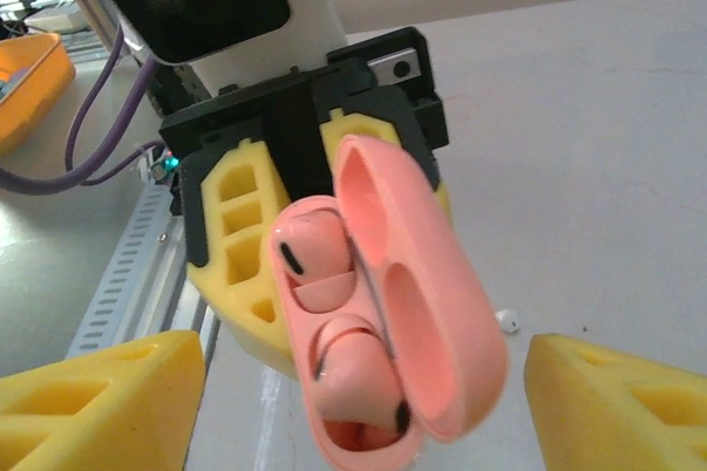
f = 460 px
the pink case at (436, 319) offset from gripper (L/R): 0.4 in right
